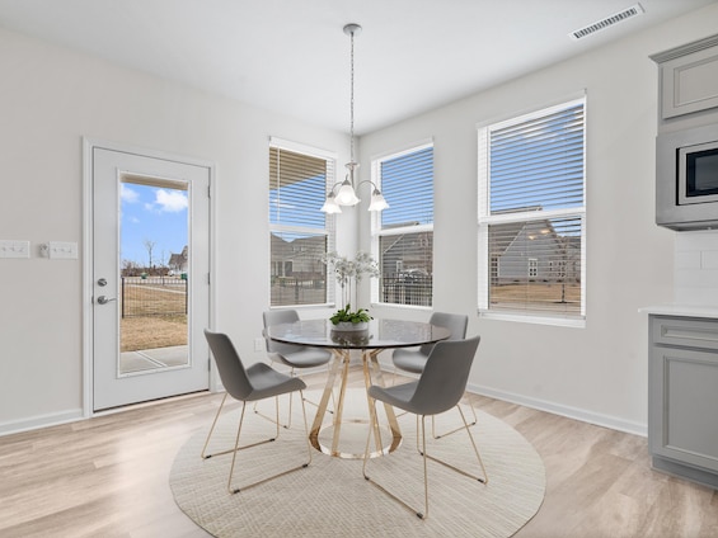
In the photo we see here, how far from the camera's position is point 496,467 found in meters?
2.44

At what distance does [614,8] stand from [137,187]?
3.83 metres

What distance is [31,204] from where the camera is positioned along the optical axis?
293 cm

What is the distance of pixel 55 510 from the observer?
194cm

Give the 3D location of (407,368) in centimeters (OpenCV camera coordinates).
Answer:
(35, 74, 301)

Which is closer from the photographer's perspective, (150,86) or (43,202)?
(43,202)

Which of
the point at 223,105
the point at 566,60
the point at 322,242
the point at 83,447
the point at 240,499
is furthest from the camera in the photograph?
the point at 322,242

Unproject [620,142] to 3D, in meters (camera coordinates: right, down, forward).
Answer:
(1.95, -0.94, 3.10)

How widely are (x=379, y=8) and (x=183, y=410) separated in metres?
3.41

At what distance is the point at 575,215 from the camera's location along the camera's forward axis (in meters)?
3.41

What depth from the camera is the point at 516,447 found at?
2.74 m

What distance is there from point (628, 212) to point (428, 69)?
1.96 metres

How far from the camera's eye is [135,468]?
2368 millimetres

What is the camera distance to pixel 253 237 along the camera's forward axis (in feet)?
13.9

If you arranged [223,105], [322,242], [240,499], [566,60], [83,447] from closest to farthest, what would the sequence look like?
[240,499] → [83,447] → [566,60] → [223,105] → [322,242]

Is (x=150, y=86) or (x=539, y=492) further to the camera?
(x=150, y=86)

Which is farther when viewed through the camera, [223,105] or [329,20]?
[223,105]

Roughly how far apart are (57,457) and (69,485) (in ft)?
1.49

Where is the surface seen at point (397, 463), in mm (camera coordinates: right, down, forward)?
(227, 1178, 2458)

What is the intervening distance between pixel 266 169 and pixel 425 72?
73.7 inches

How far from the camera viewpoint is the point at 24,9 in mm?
2612

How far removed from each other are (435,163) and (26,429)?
427 cm

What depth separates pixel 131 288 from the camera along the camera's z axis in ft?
11.3
